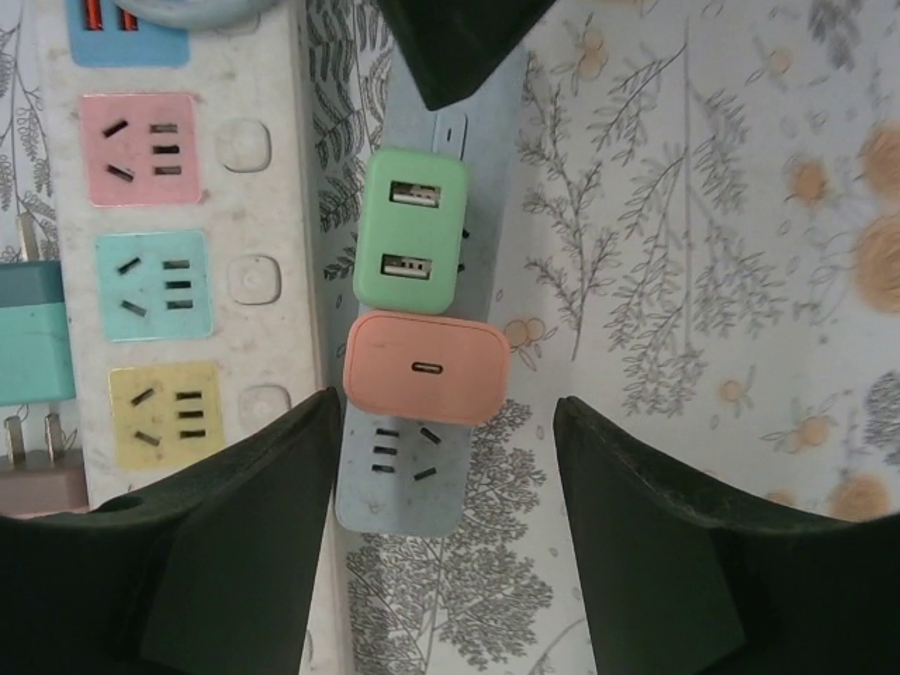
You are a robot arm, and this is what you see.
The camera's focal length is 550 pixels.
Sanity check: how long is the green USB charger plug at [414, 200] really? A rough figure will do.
Approximately 4 centimetres
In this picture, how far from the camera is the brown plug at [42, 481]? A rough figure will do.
Approximately 18 centimetres
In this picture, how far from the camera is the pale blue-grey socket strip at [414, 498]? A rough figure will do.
Approximately 19 centimetres
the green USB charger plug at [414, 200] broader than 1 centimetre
Yes
